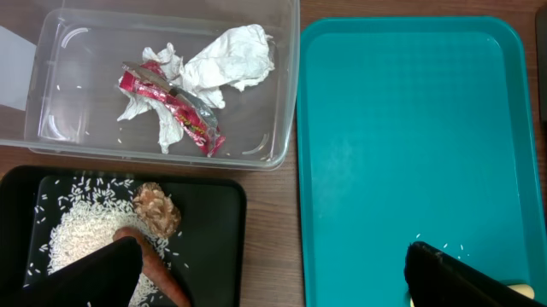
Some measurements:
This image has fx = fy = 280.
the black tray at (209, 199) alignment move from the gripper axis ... 8.0 centimeters to the left, then 13.1 centimeters down.
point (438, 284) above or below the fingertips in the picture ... Below.
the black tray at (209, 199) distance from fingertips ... 26.3 centimeters.
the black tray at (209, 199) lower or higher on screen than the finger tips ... Higher.
